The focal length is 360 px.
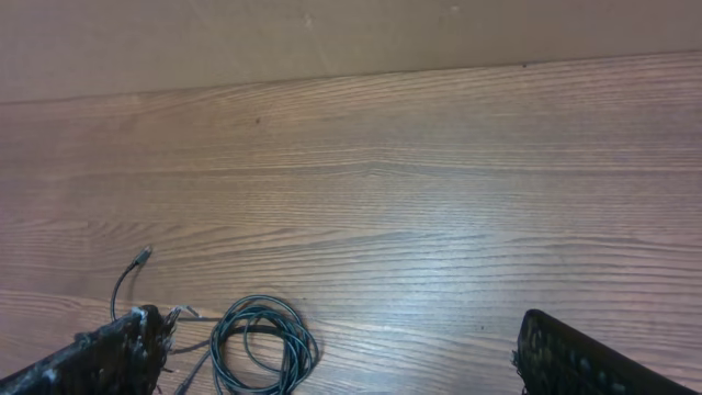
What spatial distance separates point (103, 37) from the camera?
544 mm

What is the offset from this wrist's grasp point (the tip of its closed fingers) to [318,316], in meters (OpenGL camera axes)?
(-0.038, -0.122, -0.366)

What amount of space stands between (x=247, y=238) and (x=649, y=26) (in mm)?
593

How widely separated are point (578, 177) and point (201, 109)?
23.34 inches

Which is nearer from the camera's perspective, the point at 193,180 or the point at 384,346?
the point at 384,346

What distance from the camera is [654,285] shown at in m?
0.387

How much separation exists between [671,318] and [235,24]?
63.4cm

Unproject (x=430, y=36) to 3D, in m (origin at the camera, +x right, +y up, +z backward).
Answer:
(0.113, 0.217, -0.484)

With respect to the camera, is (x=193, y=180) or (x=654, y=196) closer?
(x=654, y=196)

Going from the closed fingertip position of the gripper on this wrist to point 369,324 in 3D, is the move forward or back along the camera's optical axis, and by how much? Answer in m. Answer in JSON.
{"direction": "forward", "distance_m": 0.348}

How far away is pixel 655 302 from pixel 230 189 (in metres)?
0.559

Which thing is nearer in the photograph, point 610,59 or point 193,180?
point 610,59

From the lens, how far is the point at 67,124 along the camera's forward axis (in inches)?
27.45

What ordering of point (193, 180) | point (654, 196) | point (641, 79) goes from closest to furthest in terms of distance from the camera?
point (654, 196) < point (641, 79) < point (193, 180)

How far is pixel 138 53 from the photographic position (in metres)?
0.573

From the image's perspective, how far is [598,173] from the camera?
1.440 feet

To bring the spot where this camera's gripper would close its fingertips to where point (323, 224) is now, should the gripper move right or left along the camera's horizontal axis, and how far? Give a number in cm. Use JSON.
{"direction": "left", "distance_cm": 3.5}

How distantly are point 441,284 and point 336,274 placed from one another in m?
0.136

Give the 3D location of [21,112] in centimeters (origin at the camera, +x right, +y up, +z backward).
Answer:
(-68.7, 17.5, -74.2)

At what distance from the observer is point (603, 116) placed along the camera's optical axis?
460 millimetres

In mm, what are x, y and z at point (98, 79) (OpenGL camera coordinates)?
(-460, 214, -650)

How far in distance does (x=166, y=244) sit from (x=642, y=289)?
0.629 m

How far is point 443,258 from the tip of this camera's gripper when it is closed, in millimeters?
376

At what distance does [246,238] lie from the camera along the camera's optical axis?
1.713 feet

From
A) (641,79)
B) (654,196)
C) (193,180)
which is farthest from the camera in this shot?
(193,180)

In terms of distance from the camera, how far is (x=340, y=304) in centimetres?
45.9

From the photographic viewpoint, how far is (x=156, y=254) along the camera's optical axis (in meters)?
0.549
